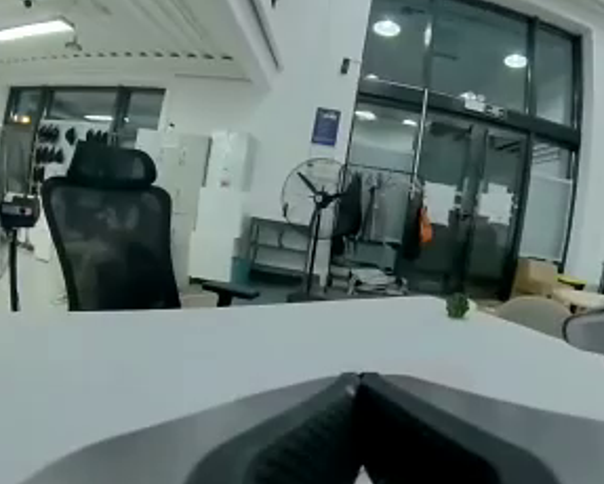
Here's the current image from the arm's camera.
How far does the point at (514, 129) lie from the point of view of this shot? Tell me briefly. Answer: The depth of the point at (514, 129) is 3.608 m.
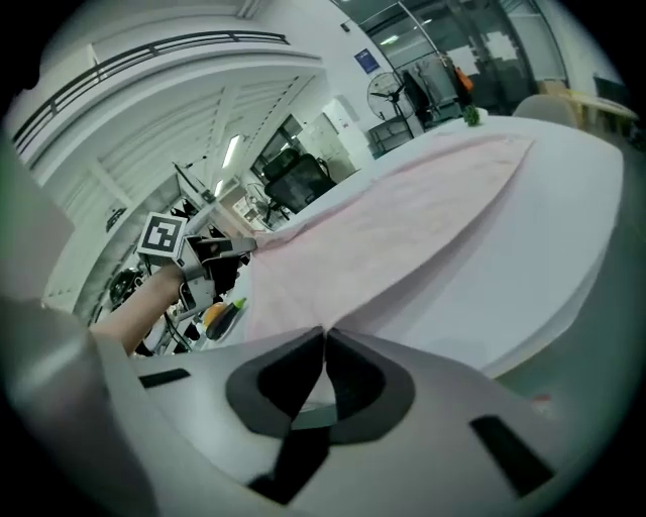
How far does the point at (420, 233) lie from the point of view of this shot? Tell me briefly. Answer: The depth of the point at (420, 233) is 0.164 m.
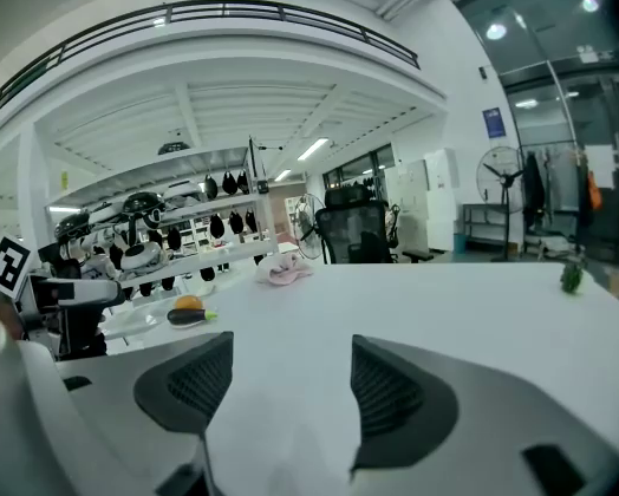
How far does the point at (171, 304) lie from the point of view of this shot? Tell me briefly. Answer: The depth of the point at (171, 304) is 1.335 m.
